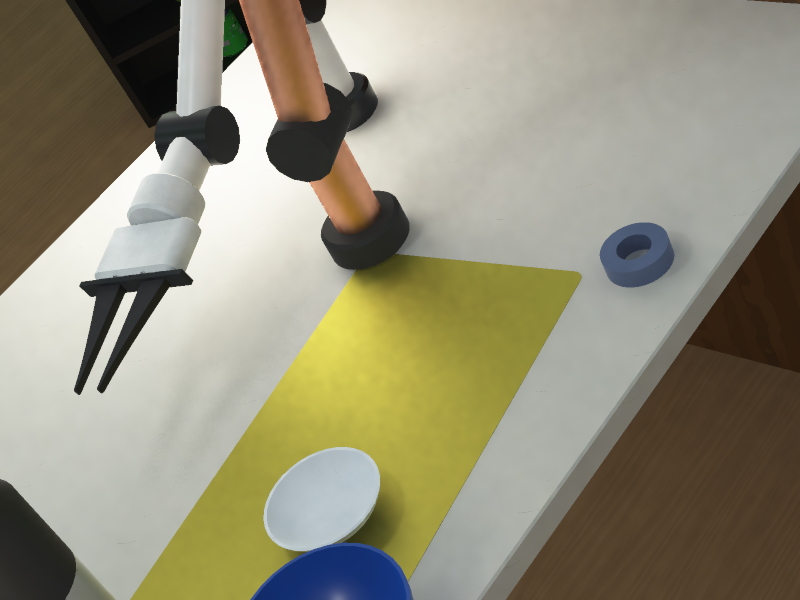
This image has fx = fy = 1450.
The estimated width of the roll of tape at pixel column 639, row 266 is 0.06 meters.
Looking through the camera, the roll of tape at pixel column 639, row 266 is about 1.25 meters away.
